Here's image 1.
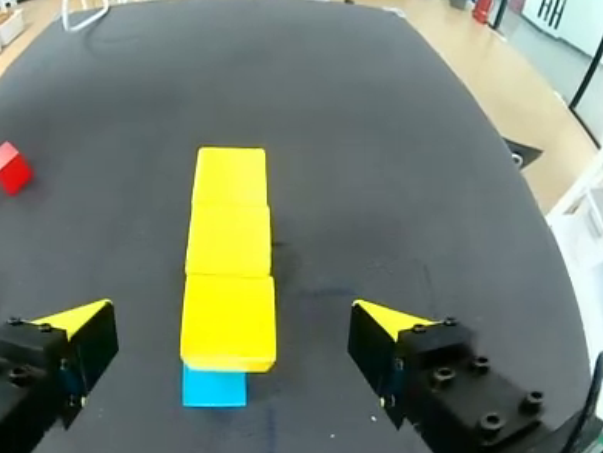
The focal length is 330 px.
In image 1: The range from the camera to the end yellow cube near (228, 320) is 102 mm.
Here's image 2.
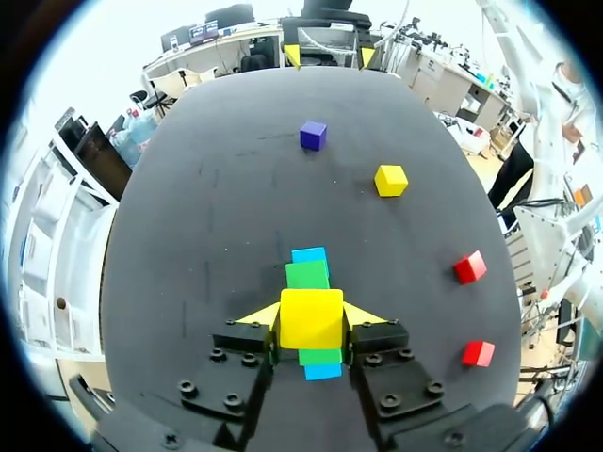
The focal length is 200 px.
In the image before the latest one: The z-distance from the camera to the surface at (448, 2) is 3187 mm.
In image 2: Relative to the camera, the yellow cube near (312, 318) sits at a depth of 88 mm.
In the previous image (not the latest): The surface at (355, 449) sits 153 mm from the camera.
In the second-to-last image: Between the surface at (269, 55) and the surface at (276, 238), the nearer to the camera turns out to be the surface at (276, 238).
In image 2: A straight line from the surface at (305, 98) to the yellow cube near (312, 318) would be 414 mm long.
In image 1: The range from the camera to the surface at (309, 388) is 170 mm.
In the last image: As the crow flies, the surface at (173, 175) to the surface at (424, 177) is 402 mm.
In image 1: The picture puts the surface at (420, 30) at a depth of 2353 mm.
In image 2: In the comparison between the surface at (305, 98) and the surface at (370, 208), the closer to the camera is the surface at (370, 208).
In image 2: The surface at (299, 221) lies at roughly 228 mm from the camera.
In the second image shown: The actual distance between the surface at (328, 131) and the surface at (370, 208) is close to 155 mm.
